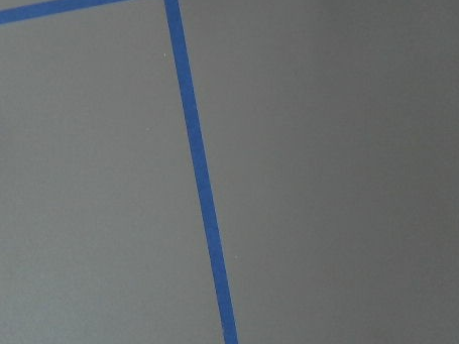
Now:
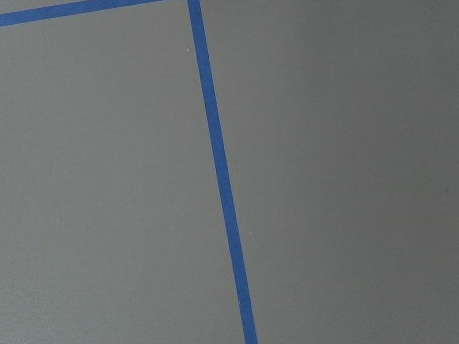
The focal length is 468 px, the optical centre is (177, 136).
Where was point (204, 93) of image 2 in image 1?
[184, 102]
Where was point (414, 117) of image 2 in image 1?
[425, 128]
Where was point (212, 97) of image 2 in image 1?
[193, 107]
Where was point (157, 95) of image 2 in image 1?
[133, 105]
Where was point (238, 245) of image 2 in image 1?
[222, 269]
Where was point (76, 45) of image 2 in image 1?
[43, 51]
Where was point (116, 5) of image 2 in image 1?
[85, 5]
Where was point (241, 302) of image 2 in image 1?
[226, 328]
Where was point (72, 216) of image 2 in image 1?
[44, 235]
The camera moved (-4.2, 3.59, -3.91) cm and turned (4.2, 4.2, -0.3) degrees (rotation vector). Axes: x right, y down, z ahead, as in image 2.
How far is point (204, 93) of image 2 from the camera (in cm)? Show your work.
In image 1: (184, 102)
Lens distortion: small
Without the rotation = (184, 102) rotated by (-4.2, -4.2, 0.3) degrees = (150, 136)
Parallax in x = 150 - 204 = -54 px
Pixels from centre = 150 - 177 = -27 px
Depth = (focal length * move right - pixels from centre * move ahead) / parallax = (468 * (-4.2) - (-27) * (-3.91)) / (-54) = (-1965.6 - 105.57) / (-54) = -2071.17 / (-54) = 38.4 cm
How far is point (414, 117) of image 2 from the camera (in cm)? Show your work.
In image 1: (425, 128)
Lens distortion: small
Without the rotation = (425, 128) rotated by (-4.2, -4.2, 0.3) degrees = (383, 163)
Parallax in y = 163 - 117 = 46 px
Pixels from centre = 163 - 136 = 27 px
Depth = (focal length * move down - pixels from centre * move ahead) / parallax = (468 * 3.59 - 27 * (-3.91)) / 46 = (1680.12 - (-105.57)) / 46 = 1785.69 / 46 = 38.8 cm
